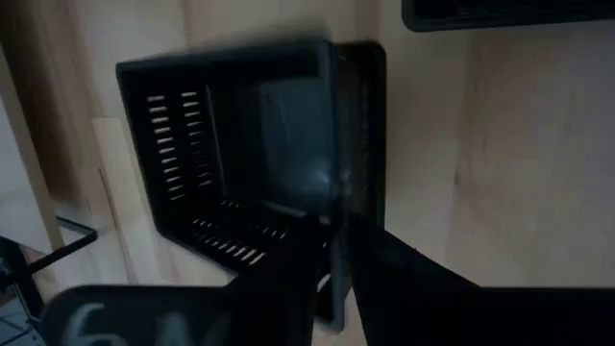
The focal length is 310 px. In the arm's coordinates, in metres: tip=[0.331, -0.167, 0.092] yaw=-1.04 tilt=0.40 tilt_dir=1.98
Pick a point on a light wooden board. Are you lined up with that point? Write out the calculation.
Light wooden board: at (29, 226)
Spot straight below the gripper: (387, 163)
Offset right in the picture ≈ -0.352 m
Offset up in the picture ≈ -0.092 m
Picture right, in the arm's axes = (cos(yaw), sin(yaw)) = (cos(-1.04), sin(-1.04)) = (0.506, -0.862)
Picture up, in the arm's axes = (-sin(yaw), cos(yaw)) = (0.862, 0.506)
Move = offset right × picture right + offset up × picture up = -0.352 × (0.506, -0.862) + (-0.092) × (0.862, 0.506) = (-0.257, 0.257) m
Goal = tip + move = (0.331, -0.167) + (-0.257, 0.257) = (0.074, 0.090) m
Length of the move = √((-0.257)² + 0.257²) = 0.363 m
Lined up (within 0.02 m)? 0.363 ≥ 0.02, so no
